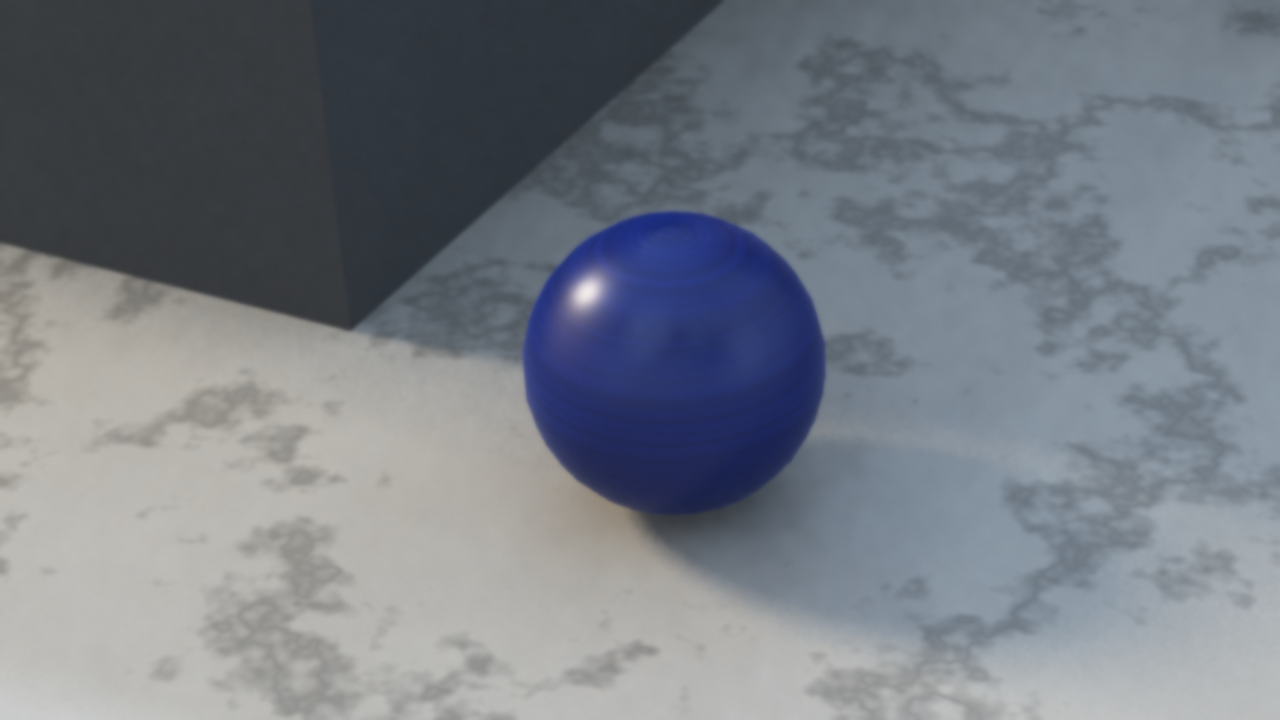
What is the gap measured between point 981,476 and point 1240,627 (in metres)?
0.05

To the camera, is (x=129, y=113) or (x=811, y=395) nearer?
(x=811, y=395)

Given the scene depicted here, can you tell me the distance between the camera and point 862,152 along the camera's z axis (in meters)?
0.44

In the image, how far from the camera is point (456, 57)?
1.323ft

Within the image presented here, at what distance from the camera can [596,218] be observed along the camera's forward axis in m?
0.42

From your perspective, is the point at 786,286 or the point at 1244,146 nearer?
the point at 786,286

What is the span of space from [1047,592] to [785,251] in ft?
0.33

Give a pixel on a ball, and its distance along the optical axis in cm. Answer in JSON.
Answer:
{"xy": [674, 363], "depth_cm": 31.9}

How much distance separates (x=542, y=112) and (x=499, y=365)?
2.78 inches

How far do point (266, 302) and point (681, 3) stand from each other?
0.12 meters

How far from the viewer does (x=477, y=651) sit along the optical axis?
1.055 feet

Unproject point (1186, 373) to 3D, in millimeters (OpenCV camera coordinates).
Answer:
(84, 2, 372)

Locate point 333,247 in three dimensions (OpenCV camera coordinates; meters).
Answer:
(-0.049, -0.018, 0.384)

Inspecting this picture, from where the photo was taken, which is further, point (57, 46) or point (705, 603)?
point (57, 46)

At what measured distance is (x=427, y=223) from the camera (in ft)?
1.33

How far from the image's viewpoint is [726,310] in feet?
1.05

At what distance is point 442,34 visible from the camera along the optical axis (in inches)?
15.64

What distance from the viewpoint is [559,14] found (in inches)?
17.03
